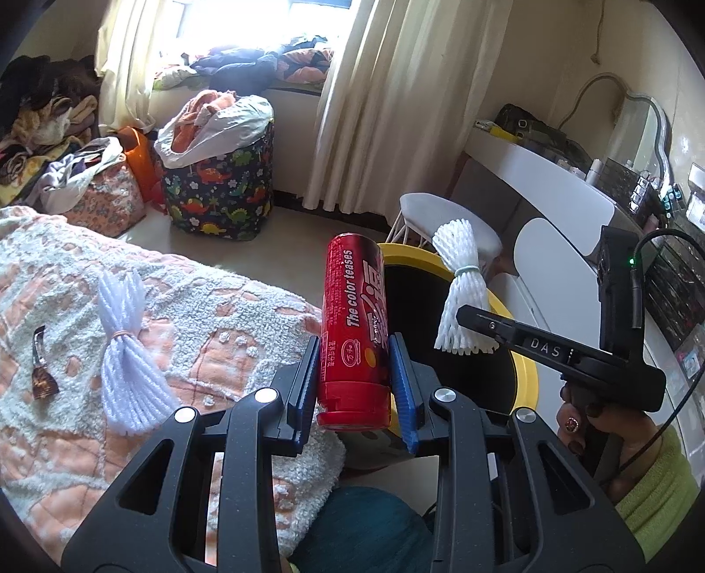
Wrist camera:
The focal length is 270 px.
Operator: Tell me the distance between the camera and the spot at [535, 401]. (in centimeters)
Robot: 23 cm
Operator: Can you tell how much farther the camera is from the spot at [423, 139] than from the spot at [425, 314]? (in centimeters)
Robot: 65 cm
Operator: closer one? the spot at [229, 233] / the spot at [370, 186]
Robot: the spot at [229, 233]
Operator: does the spot at [503, 128] exceed 40 cm in distance from the camera
Robot: yes
Operator: Less than 60 cm from the camera: is that where the spot at [251, 270] is?
Robot: no
